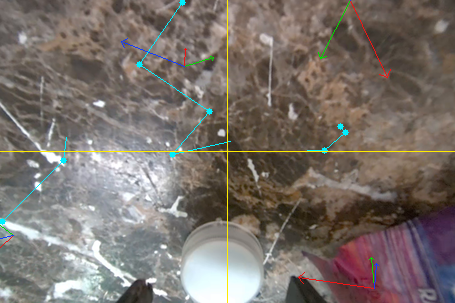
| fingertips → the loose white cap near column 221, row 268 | 10 millimeters |
